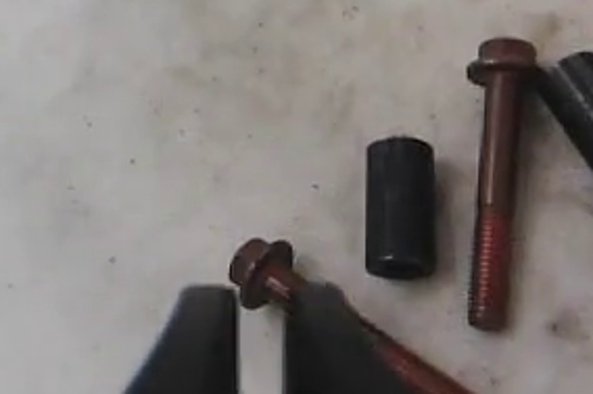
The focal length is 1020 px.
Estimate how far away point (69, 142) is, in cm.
33.8
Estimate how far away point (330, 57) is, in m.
0.307
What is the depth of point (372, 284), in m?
0.267
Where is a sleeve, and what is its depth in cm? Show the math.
Position in the image: (399, 207)
Edges: (401, 136), (401, 280)
Apparent span = 280 − 136 = 144 px
True span ≈ 3.7 cm
Distance from the camera = focal length × true span / apparent span = 1020 × 3.7 / 144 = 26.2 cm
